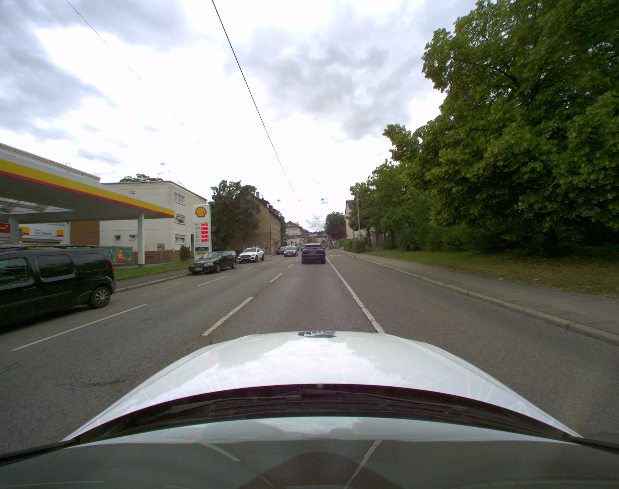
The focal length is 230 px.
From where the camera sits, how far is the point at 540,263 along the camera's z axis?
8.70m

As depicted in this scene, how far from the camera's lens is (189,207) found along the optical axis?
33418 millimetres

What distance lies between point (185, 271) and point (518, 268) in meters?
18.8

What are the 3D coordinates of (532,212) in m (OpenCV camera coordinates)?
(7.03, -0.97, 7.46)

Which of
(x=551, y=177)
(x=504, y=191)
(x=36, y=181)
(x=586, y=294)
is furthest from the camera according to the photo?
(x=36, y=181)

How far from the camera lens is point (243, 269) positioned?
16.7 meters

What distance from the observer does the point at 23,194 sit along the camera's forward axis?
1253 cm

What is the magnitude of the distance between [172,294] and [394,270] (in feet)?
34.3

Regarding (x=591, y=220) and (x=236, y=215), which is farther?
(x=236, y=215)

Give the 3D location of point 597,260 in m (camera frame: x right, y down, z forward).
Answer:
(9.26, 0.57, 7.57)

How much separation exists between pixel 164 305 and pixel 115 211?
54.6ft

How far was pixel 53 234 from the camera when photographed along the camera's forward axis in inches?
1078

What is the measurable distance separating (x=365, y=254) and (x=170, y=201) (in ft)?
82.0

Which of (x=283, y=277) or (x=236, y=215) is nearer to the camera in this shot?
(x=283, y=277)

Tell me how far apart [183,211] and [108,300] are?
28.0m

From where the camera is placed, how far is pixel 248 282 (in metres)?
10.1

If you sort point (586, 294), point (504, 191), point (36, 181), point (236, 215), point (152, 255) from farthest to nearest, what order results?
point (236, 215), point (152, 255), point (36, 181), point (504, 191), point (586, 294)

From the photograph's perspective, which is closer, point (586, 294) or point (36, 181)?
point (586, 294)

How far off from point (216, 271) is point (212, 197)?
120 ft

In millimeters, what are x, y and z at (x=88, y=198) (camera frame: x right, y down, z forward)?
(-13610, -2686, 14016)

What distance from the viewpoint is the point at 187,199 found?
1298 inches

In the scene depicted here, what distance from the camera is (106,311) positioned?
6435 mm

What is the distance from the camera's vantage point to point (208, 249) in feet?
79.1
